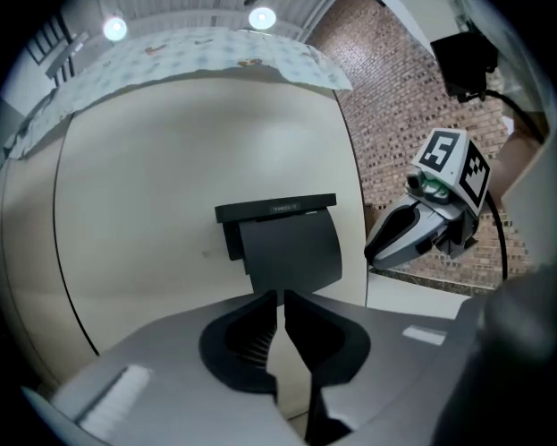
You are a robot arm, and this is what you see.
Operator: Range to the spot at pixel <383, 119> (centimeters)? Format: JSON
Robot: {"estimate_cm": 129}
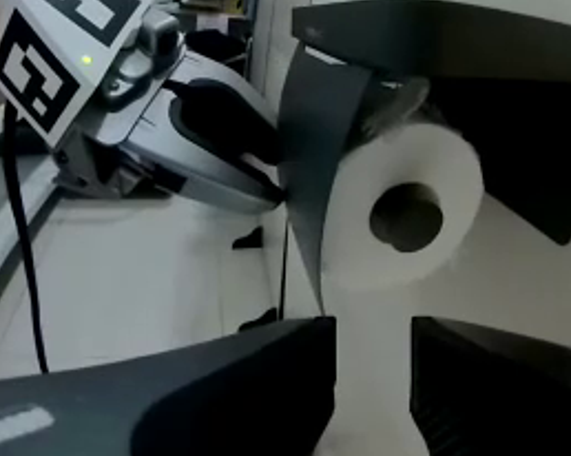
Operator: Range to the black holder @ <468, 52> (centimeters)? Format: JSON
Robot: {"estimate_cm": 8}
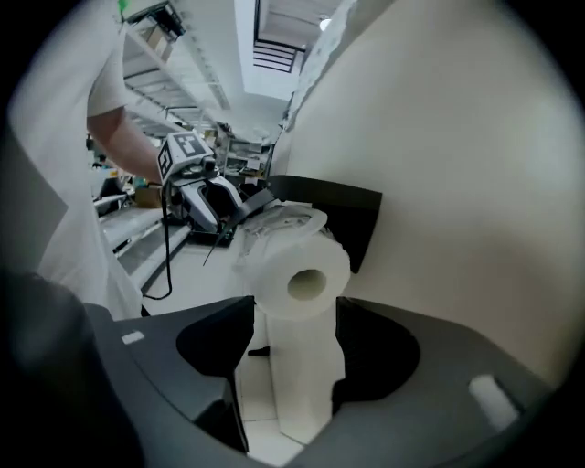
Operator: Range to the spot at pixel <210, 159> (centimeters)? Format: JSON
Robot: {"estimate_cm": 22}
